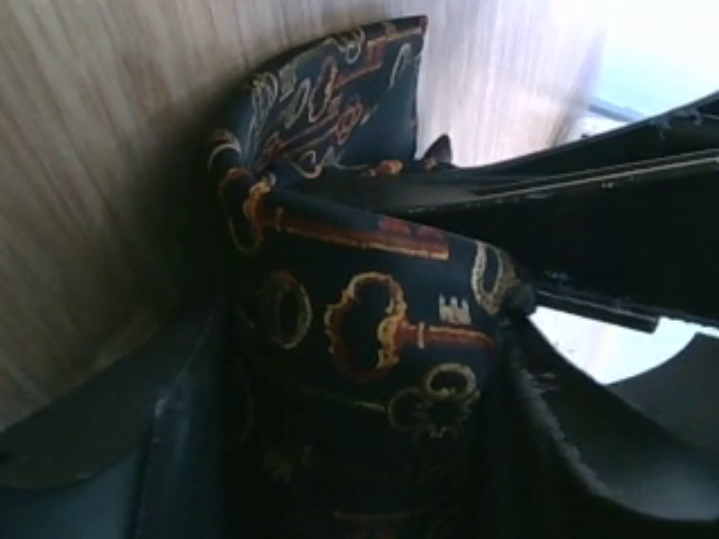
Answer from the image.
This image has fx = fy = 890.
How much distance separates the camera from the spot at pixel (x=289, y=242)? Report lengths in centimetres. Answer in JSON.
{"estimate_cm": 11.2}

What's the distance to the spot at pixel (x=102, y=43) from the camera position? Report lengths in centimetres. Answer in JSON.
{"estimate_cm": 10.0}

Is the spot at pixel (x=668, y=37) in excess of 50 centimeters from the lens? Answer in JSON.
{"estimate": true}

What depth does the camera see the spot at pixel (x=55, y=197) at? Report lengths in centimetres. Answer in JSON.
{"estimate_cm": 10.4}

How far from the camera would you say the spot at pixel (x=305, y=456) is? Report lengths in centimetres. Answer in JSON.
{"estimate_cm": 11.4}

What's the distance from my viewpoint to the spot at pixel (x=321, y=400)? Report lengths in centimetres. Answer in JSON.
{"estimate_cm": 11.2}

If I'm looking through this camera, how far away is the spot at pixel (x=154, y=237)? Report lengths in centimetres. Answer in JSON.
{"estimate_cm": 13.2}

